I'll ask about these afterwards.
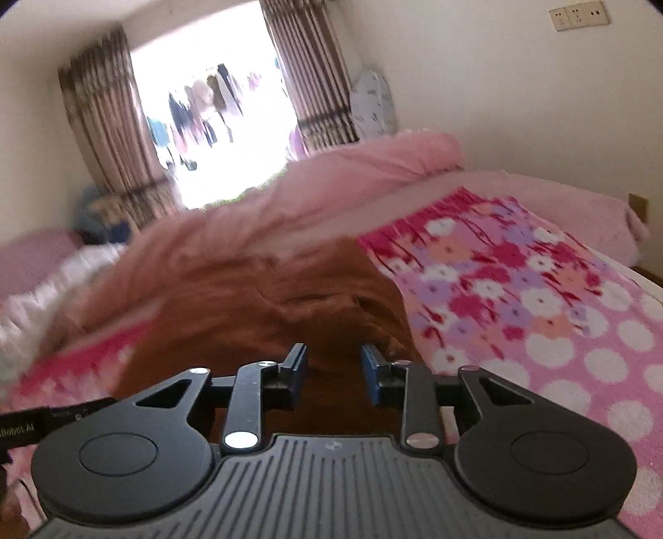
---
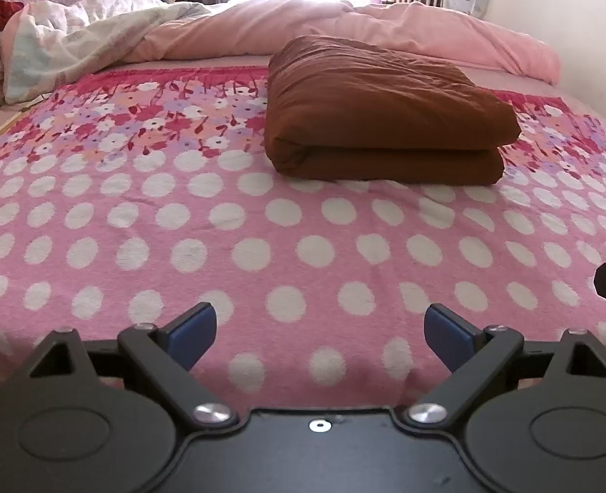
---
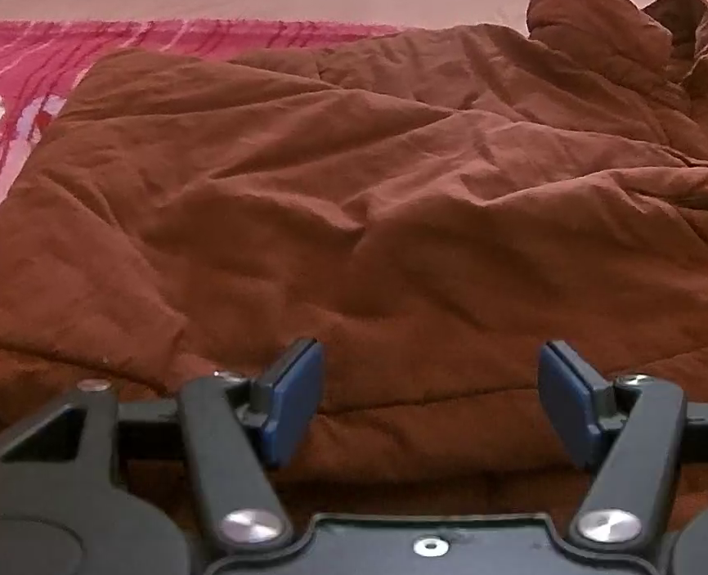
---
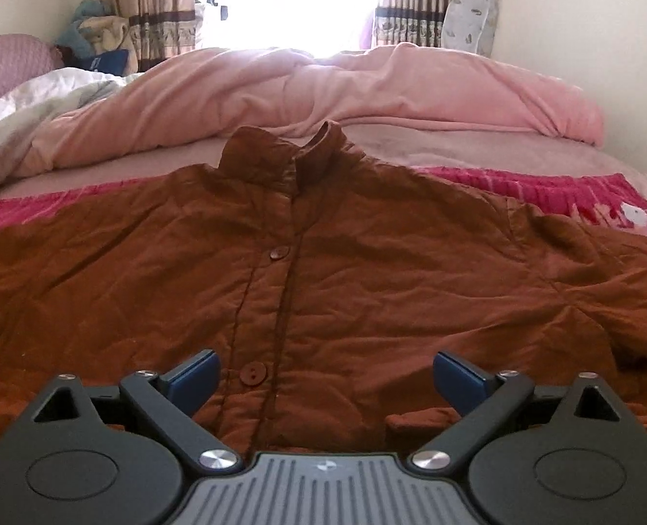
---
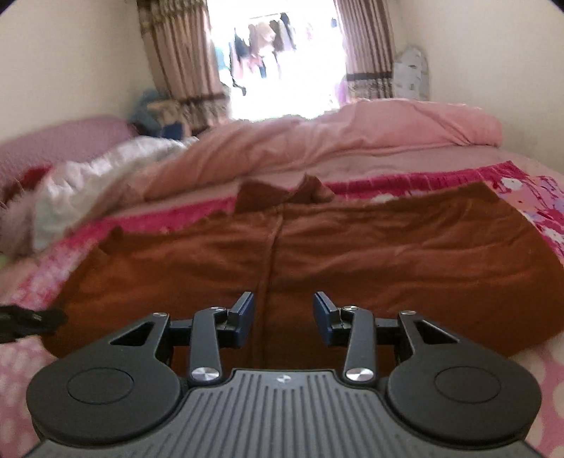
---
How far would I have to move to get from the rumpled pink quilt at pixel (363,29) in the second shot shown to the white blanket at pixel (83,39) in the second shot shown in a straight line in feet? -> 2.6
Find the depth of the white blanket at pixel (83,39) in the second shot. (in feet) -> 2.5
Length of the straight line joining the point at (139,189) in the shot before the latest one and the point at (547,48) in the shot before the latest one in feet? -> 6.4
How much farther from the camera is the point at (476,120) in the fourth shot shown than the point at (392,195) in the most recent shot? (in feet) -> 0.8
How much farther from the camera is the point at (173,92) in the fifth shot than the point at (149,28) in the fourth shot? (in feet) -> 1.5
